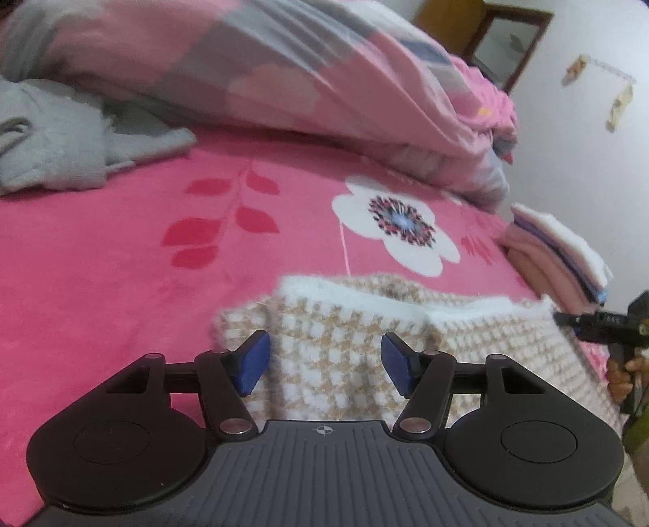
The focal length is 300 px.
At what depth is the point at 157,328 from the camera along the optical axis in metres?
0.149

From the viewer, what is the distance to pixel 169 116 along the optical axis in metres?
0.325

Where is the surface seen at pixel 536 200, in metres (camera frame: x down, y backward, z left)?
(-0.365, -1.364, -1.166)

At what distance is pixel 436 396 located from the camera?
0.069 m

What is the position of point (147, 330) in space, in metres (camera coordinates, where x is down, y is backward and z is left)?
(0.036, -0.145, 0.098)

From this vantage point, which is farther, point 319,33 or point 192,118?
point 192,118

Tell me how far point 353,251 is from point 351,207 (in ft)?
0.323

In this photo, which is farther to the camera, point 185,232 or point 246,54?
point 246,54

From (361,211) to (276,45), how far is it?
23.9cm

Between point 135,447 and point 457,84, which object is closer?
point 135,447

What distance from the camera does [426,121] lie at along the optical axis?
402 millimetres

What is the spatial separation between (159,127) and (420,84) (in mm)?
347

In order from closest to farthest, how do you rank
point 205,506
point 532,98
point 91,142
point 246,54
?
point 205,506
point 91,142
point 246,54
point 532,98

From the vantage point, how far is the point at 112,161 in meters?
0.230

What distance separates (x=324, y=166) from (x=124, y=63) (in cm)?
32.4

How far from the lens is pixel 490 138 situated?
667 millimetres

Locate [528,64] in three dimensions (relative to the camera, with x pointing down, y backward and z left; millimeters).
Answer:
(-1377, -1372, -1381)

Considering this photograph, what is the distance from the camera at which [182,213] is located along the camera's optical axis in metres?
0.237

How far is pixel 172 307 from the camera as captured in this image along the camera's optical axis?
6.51 inches

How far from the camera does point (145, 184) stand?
0.243 metres

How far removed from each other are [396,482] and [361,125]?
1.455 ft

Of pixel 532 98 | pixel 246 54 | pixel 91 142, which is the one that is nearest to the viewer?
pixel 91 142

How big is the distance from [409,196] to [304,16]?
1.190 ft
